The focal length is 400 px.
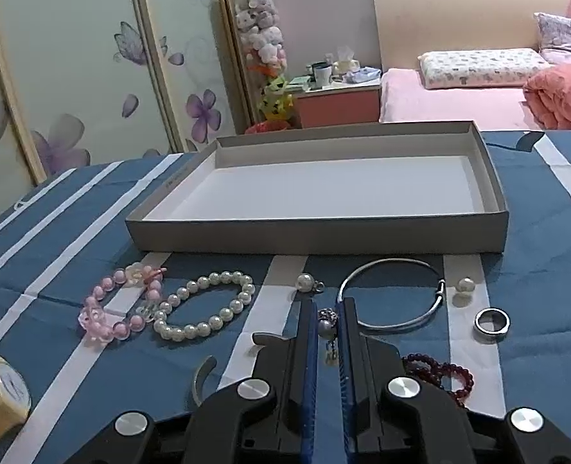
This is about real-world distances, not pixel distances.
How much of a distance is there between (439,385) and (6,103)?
1177 mm

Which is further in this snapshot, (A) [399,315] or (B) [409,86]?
(B) [409,86]

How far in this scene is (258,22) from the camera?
78.25 inches

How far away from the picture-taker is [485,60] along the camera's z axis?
163.8cm

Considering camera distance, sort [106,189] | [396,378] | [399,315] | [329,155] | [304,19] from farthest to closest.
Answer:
[304,19] → [106,189] → [329,155] → [399,315] → [396,378]

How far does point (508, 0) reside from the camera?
5.389 ft

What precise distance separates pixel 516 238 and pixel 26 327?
0.42 m

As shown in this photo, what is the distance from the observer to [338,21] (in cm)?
204.8

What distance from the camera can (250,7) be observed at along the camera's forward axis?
1937mm

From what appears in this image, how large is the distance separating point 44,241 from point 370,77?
189.2 cm

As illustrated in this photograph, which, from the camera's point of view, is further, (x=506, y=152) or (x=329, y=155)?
(x=329, y=155)

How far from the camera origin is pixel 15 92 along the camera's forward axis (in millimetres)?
872

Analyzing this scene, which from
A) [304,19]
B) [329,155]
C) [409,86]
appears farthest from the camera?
[304,19]

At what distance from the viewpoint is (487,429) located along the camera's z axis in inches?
2.57

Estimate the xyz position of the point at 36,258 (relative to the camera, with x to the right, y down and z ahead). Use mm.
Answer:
(-300, 35, 406)

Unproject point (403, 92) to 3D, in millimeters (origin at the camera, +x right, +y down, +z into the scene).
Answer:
(536, -643, 1698)

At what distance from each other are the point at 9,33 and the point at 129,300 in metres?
1.08

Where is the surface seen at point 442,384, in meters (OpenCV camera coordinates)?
(0.080, 0.081, 0.185)

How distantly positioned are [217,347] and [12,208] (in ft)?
1.92

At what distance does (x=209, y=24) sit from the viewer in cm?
198.2

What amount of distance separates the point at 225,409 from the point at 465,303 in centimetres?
20.3

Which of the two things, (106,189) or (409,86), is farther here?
(409,86)

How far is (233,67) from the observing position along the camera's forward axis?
2.28 metres
